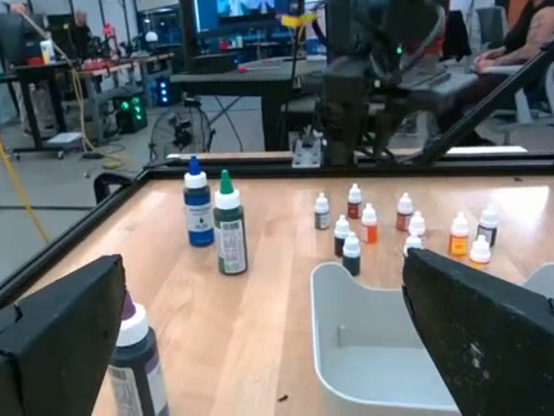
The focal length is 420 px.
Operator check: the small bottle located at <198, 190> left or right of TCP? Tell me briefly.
Easy: left.
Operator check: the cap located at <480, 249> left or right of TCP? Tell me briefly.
Easy: right.
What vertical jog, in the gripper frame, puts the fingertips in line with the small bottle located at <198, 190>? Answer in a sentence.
Shift 0.116 metres down.
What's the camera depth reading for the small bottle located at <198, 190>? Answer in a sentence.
I'd estimate 0.498 metres.
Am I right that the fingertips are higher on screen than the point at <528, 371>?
Yes.
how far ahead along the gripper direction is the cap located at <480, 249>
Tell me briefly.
0.253 metres along the approach axis.
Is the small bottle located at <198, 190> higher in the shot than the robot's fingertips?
Yes.
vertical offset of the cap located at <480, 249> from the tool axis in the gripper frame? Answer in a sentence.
You'd move 0.133 metres down.
